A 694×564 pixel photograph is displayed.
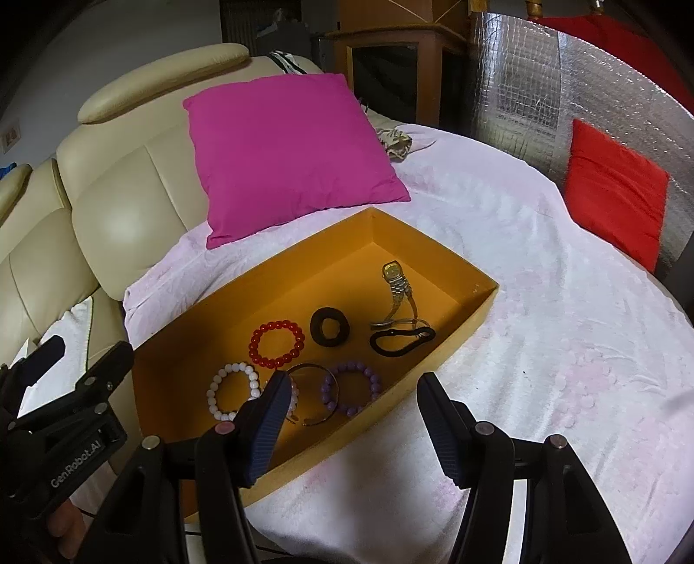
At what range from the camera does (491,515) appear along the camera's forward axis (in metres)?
0.041

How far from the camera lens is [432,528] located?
156 millimetres

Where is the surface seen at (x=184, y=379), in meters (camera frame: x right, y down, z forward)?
(-0.196, 0.087, 0.261)

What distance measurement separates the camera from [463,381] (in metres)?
0.240

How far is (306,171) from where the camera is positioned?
0.408 m

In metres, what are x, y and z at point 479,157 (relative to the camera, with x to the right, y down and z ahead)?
(0.302, -0.350, 0.508)

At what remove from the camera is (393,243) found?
13.46 inches

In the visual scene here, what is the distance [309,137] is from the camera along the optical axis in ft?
1.329

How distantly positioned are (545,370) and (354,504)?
0.241 metres

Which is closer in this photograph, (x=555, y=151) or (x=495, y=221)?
(x=495, y=221)

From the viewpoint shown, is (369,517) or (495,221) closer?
(369,517)

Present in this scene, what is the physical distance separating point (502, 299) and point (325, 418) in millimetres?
255

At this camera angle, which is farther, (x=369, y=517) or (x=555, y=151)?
(x=555, y=151)

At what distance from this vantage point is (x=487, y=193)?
1.544 feet

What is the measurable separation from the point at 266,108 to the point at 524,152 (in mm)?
872

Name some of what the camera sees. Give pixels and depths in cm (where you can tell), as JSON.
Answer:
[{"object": "red bead bracelet", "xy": [276, 339]}, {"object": "black scrunchie", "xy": [331, 326], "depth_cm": 28.7}, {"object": "orange box", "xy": [473, 319], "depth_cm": 22.7}, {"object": "thin metal bangle", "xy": [310, 395]}, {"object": "red cushion", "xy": [616, 191]}, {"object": "magenta cushion", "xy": [286, 148], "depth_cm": 39.3}]

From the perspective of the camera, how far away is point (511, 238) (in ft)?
1.297

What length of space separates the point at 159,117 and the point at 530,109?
3.652 ft
